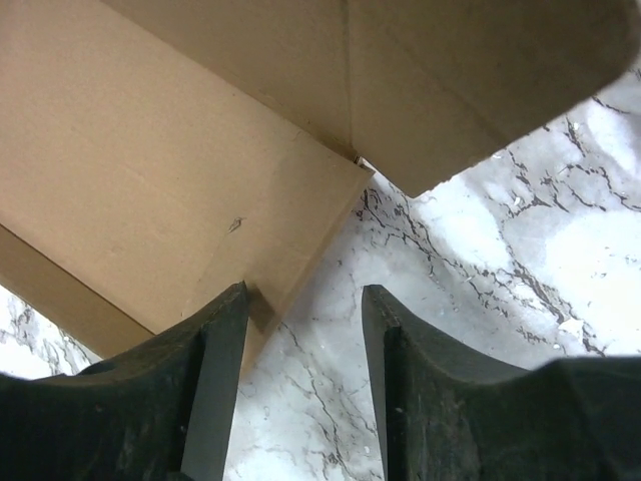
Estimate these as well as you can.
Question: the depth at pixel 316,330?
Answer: 186 mm, roughly.

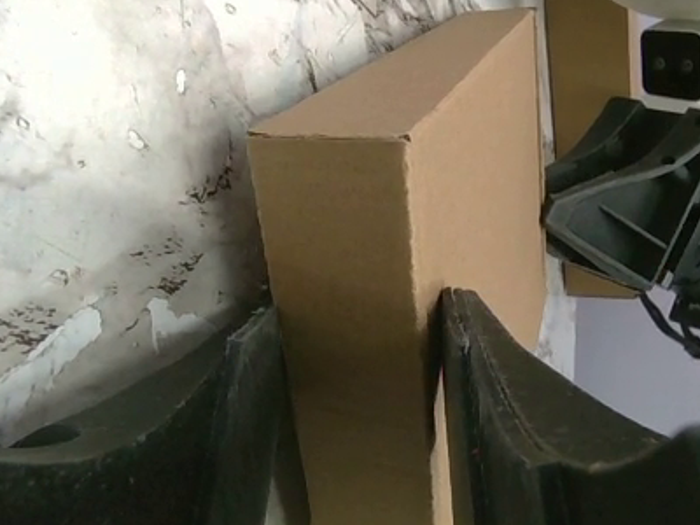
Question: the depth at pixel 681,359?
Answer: 683 mm, roughly.

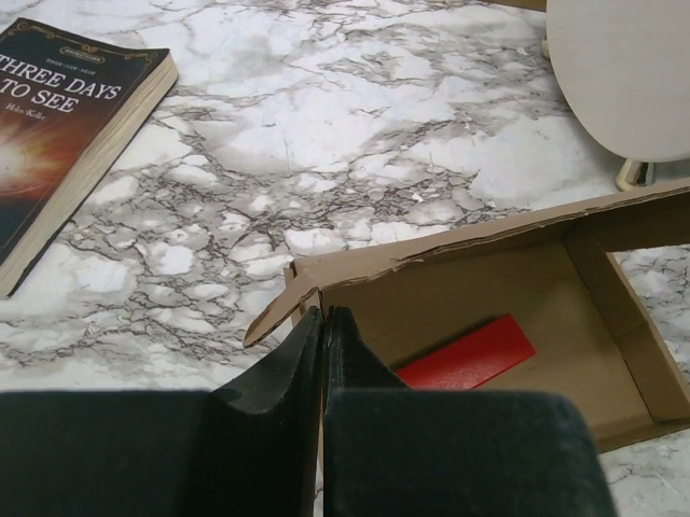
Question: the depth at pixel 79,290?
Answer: 258 mm, roughly.

